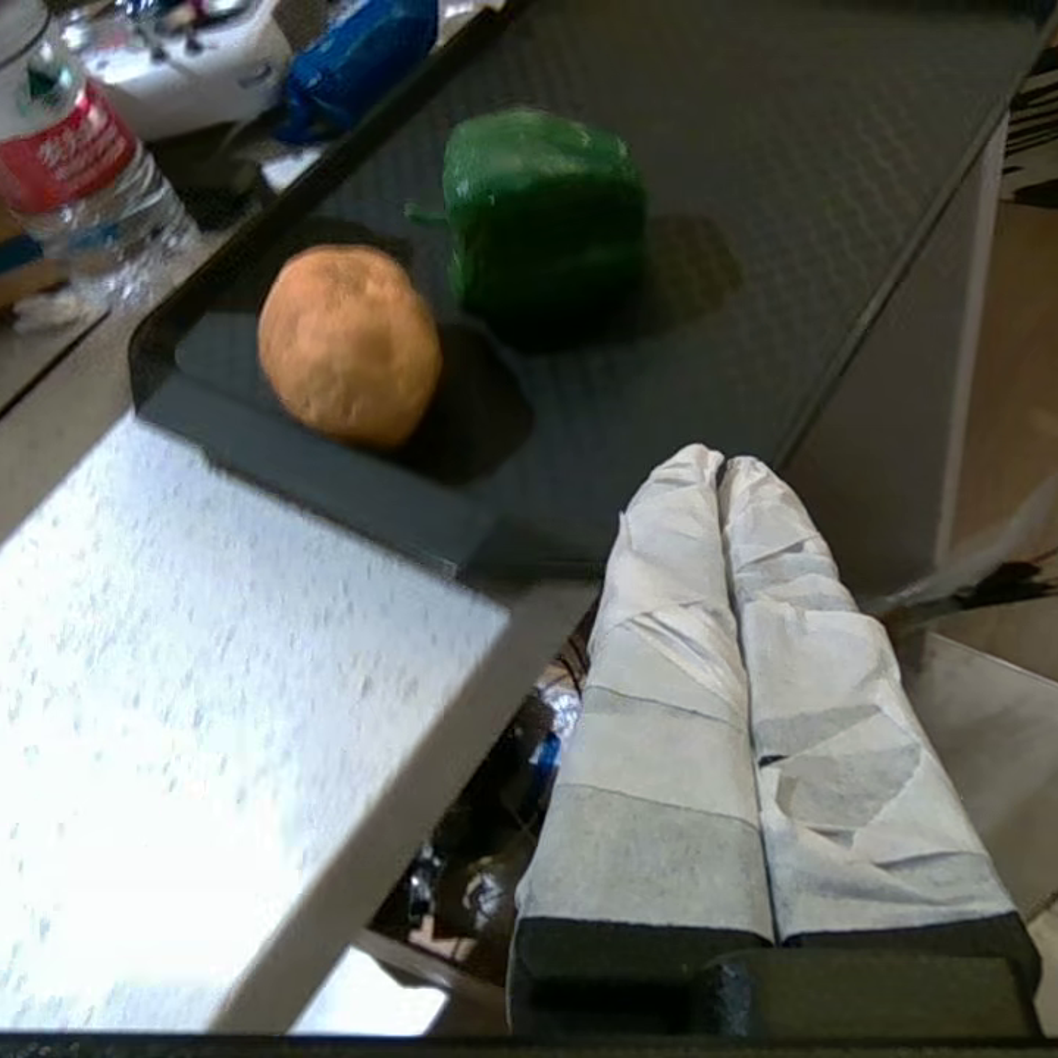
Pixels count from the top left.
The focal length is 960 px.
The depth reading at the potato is 32 centimetres.
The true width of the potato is 7 centimetres.
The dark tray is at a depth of 44 centimetres.
